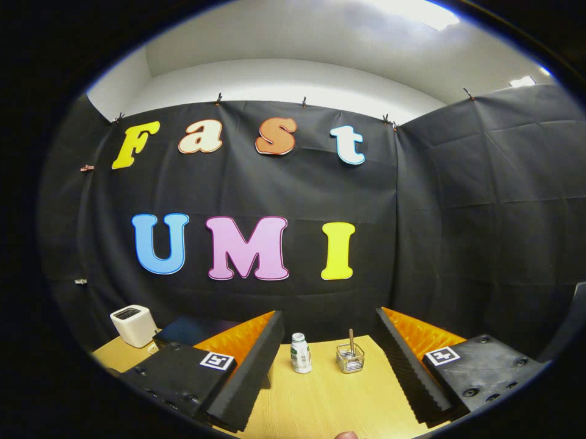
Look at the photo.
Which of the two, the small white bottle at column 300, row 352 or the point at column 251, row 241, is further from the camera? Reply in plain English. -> That's the point at column 251, row 241.
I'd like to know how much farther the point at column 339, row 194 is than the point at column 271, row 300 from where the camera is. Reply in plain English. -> 0.140 meters farther.
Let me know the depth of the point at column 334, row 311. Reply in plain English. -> Close to 0.869 meters.
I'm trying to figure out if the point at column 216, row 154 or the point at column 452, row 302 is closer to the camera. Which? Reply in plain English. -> It's the point at column 452, row 302.
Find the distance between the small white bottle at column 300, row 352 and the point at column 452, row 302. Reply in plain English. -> Just about 0.709 meters.
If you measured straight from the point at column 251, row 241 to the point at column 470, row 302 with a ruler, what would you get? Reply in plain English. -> Around 1.022 meters, point to point.
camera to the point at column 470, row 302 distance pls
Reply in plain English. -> Estimated at 0.519 meters.
